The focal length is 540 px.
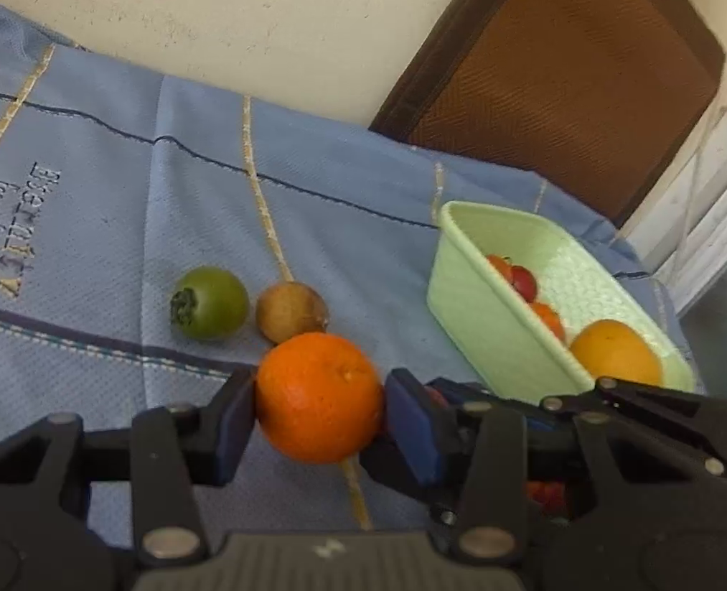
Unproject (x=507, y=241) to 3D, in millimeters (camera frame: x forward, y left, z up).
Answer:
(366, -101, 37)

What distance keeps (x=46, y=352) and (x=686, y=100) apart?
2.071 ft

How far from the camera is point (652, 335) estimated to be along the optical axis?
349 millimetres

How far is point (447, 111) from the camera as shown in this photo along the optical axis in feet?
1.424

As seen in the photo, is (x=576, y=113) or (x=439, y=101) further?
(x=576, y=113)

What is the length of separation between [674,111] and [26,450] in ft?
2.090

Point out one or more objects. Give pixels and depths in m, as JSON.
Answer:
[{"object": "green persimmon", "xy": [212, 304], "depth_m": 0.184}, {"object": "basket", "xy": [466, 296], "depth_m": 0.276}, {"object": "brown kiwi", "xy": [292, 314], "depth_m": 0.206}]

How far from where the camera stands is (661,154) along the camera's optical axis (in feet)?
1.820

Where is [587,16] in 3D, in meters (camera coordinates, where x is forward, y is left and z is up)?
(0.387, -0.198, 0.236)

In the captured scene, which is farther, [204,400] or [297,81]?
[297,81]

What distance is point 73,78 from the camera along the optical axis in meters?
0.291

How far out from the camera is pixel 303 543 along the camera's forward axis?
63mm

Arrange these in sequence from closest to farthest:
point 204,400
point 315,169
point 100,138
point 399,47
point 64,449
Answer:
point 64,449 → point 204,400 → point 100,138 → point 315,169 → point 399,47

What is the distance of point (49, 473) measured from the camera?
0.069 meters

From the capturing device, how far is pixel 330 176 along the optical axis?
370mm

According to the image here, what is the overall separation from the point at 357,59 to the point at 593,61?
8.84 inches

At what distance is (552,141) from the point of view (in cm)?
48.9

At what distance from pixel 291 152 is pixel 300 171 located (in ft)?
0.062
